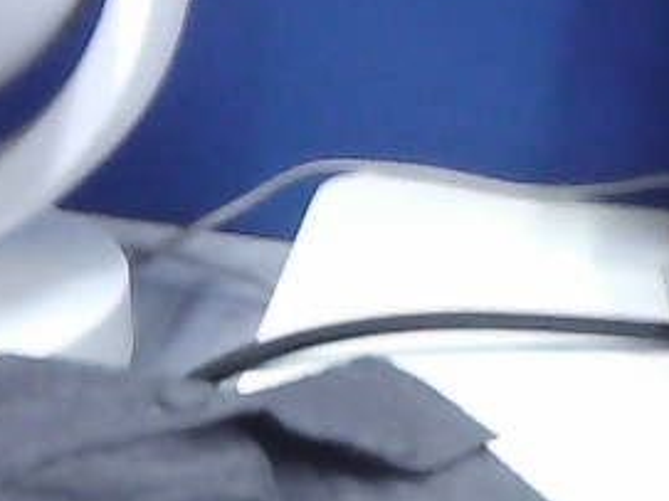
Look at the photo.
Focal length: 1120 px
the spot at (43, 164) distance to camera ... 37.4 cm.
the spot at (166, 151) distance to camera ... 58.4 cm.
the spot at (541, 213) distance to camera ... 51.3 cm.
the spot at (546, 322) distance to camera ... 38.5 cm.
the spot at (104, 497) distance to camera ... 22.8 cm.
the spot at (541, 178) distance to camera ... 56.5 cm.
